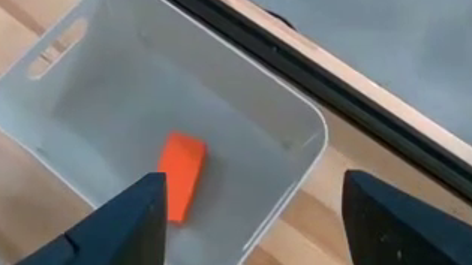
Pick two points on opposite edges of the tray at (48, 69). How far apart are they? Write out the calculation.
Physical span: about 16.0 cm
Edge pixels: (91, 204), (231, 45)
Span in the image = sqrt((231 - 91)^2 + (204 - 45)^2) = 212 px
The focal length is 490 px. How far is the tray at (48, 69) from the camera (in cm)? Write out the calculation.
Distance = focal length * physical span / span in the image = 490 * 16.0 / 212 = 37.0 cm
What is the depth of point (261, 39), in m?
0.41
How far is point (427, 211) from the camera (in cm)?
8.2
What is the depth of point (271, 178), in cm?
37.4
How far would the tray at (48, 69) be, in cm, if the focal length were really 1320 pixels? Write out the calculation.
Distance = focal length * physical span / span in the image = 1320 * 16.0 / 212 = 99.6 cm
